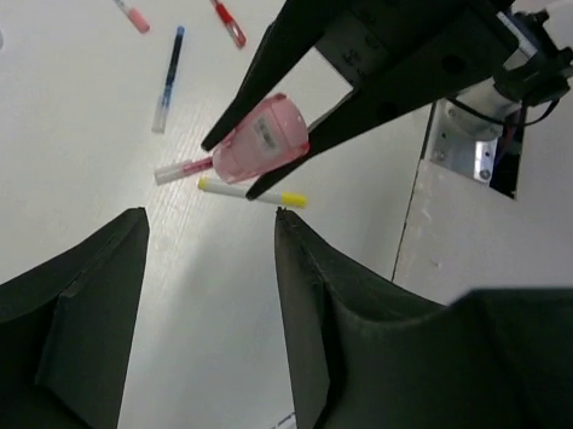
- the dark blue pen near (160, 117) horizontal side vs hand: left
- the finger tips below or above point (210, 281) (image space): above
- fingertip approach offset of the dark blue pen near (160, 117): 31 centimeters
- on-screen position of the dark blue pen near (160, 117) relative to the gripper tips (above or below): above
